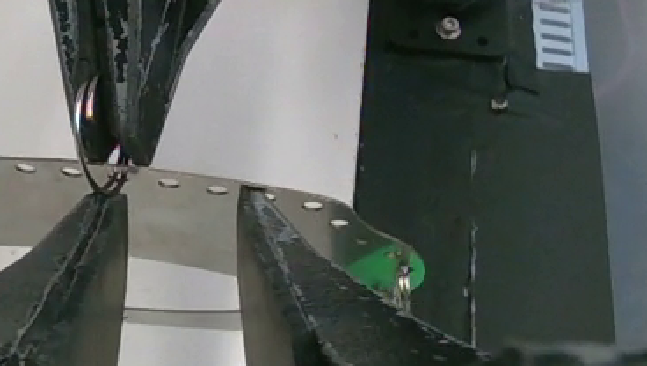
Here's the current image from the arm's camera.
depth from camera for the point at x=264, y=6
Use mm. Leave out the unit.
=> 470
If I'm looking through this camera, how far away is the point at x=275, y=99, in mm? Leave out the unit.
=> 442
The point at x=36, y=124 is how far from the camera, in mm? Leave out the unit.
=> 418
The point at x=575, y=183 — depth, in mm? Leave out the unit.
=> 439
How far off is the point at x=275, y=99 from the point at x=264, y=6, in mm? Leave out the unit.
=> 68
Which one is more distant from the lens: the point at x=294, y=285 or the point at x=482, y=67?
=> point at x=482, y=67
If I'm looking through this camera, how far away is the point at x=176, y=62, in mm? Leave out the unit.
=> 158
